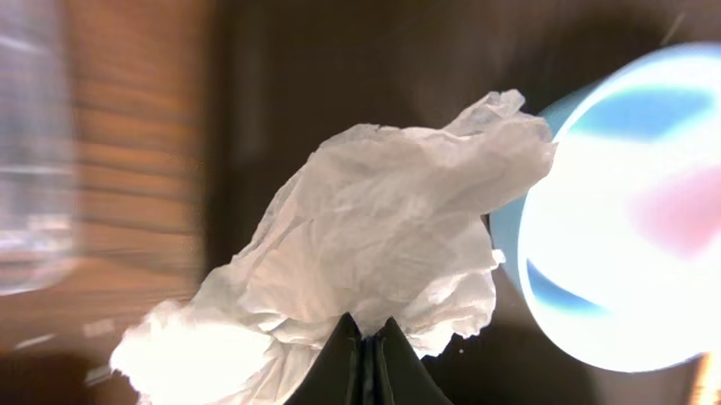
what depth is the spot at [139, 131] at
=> I'd estimate 5.9 in.
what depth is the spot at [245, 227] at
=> I'd estimate 6.3 in.
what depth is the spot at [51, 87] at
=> I'd estimate 5.5 in.
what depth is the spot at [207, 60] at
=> I'd estimate 5.8 in.
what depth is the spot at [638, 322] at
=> I'd estimate 6.4 in.
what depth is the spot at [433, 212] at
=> I'd estimate 3.6 in.
